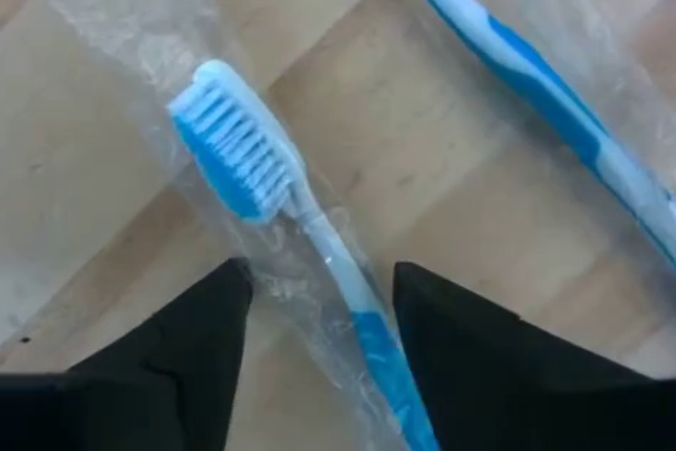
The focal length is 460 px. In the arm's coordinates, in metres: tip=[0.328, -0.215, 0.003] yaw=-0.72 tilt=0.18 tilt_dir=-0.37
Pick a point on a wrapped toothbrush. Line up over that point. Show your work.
Wrapped toothbrush: at (274, 223)
Where the gripper would land: (320, 279)
Gap right in the image ≈ -0.013 m
Gap up in the image ≈ 0.019 m
Image right, in the arm's axes = (cos(yaw), sin(yaw)) = (cos(-0.72), sin(-0.72)) = (0.752, -0.659)
Image up, in the arm's axes = (-sin(yaw), cos(yaw)) = (0.659, 0.752)
Move = gap right * image right + gap up * image up = -0.013 * (0.752, -0.659) + 0.019 * (0.659, 0.752) = (0.003, 0.023) m
New position = tip + move = (0.328, -0.215) + (0.003, 0.023) = (0.331, -0.192) m
Distance to move = sqrt(0.003^2 + 0.023^2) = 0.023 m
Already lined up (within 0.02 m)? 0.023 >= 0.02, so no
